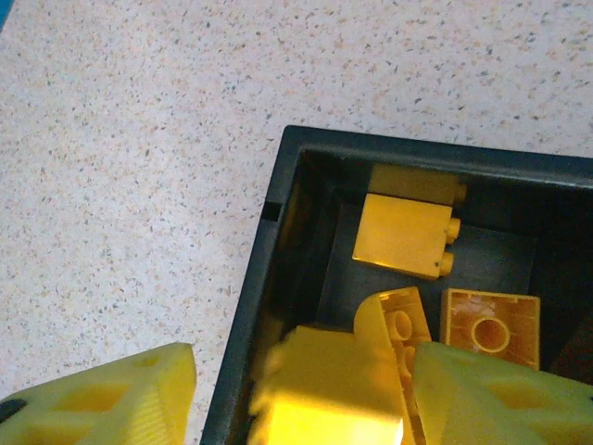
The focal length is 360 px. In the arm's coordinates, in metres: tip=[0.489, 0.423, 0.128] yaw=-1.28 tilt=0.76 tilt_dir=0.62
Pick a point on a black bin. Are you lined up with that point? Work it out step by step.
Black bin: at (269, 269)
Spot straight below the gripper: (333, 349)
Error right in the image ≈ -0.021 m
Error up in the image ≈ 0.028 m
Image right, in the arm's axes = (cos(yaw), sin(yaw)) = (cos(-1.28), sin(-1.28)) = (0.287, -0.958)
Image up, in the arm's axes = (-sin(yaw), cos(yaw)) = (0.958, 0.287)
Move = error right · image right + error up · image up = -0.021 · (0.287, -0.958) + 0.028 · (0.958, 0.287) = (0.021, 0.028) m
Goal = tip + move = (0.489, 0.423) + (0.021, 0.028) = (0.510, 0.451) m
Length of the move = √(0.021² + 0.028²) = 0.035 m
Lined up (within 0.02 m)? 0.035 ≥ 0.02, so no
